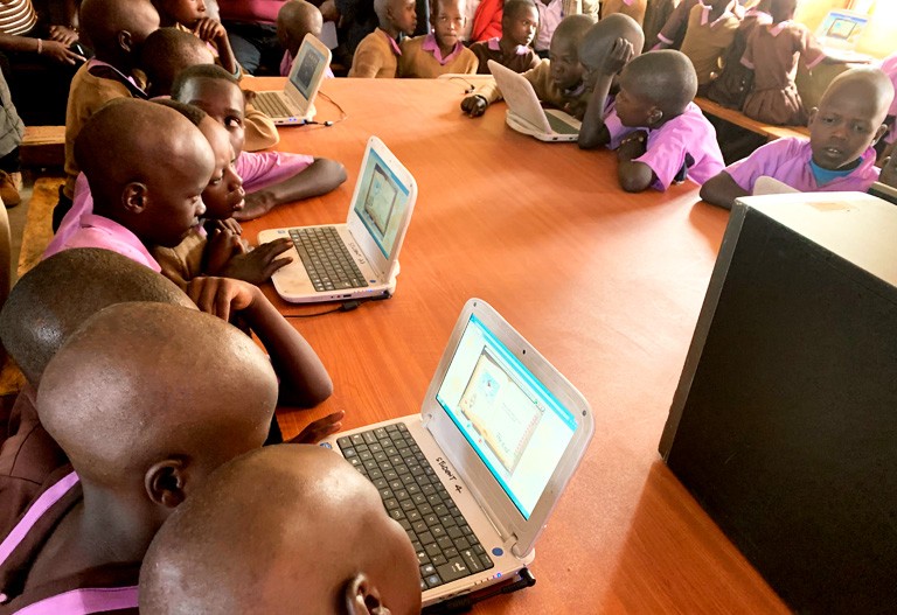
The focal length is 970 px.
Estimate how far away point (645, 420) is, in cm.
113.3
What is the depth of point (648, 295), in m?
1.413
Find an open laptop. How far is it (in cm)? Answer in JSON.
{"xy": [475, 455], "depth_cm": 99.0}
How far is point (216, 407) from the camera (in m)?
0.840
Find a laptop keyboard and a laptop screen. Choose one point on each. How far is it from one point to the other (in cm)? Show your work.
Laptop keyboard: at (417, 503), depth ≈ 97.7 cm
Laptop screen: at (506, 416), depth ≈ 95.7 cm
Gap in the image plane ≈ 12.7 cm
Depth gap = 97.7 - 95.7 = 2.0 cm
Distance = sqrt(gap in the image plane^2 + depth gap^2) = sqrt(12.7^2 + 2.0^2) = 12.9 cm
